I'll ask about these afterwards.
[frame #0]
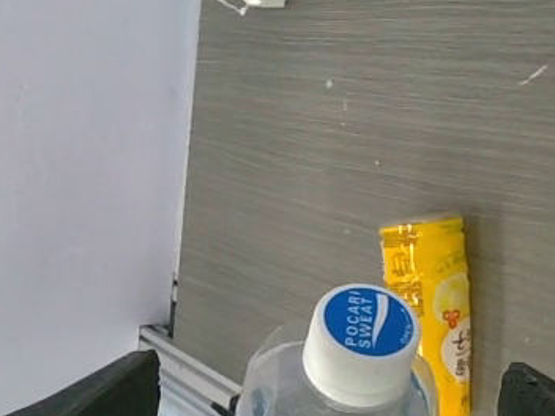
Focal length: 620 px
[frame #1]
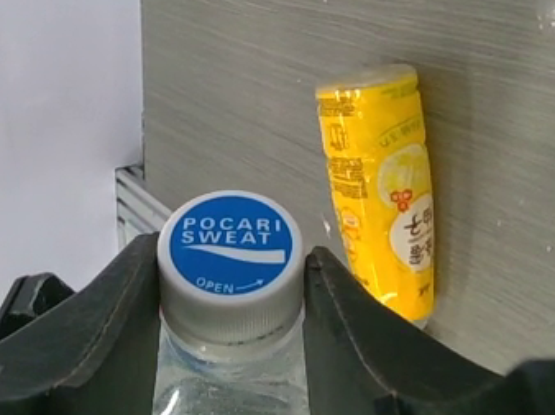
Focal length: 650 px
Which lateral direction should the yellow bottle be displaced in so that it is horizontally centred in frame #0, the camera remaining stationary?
Left.
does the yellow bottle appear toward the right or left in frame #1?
Right.
